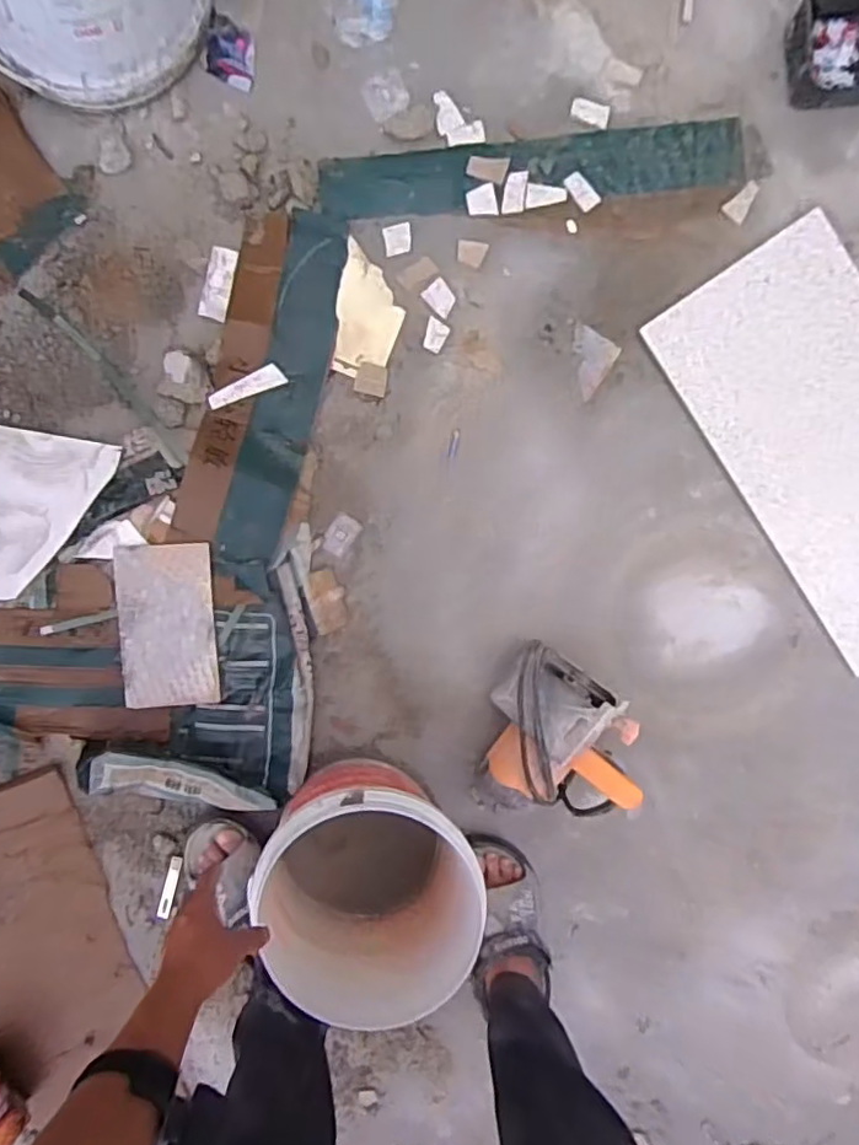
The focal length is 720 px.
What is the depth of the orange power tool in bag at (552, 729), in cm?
97.6
